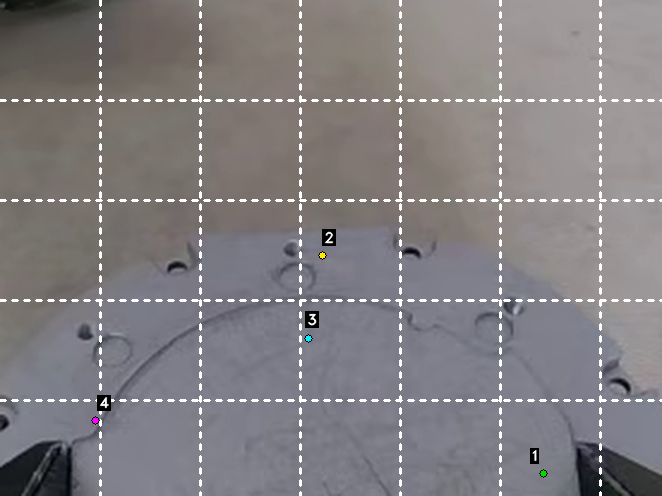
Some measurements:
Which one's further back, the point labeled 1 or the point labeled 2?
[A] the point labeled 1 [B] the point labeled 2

[B]

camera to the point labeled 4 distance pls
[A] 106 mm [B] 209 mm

[A]

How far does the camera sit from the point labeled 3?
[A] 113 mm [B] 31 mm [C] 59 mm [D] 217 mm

[A]

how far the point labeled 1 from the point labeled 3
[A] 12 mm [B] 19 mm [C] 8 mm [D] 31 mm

[D]

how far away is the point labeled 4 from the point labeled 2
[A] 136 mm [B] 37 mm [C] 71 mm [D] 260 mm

[B]

